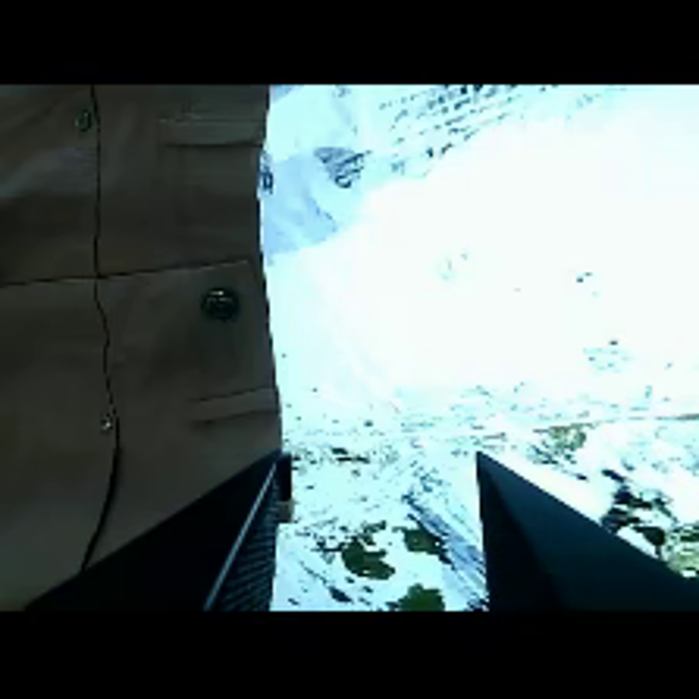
the spot at (681,478) camera range (metres) ... 0.286
the spot at (615,239) camera distance (metres) ... 0.292
the spot at (675,465) distance from lens (metres) ... 0.286
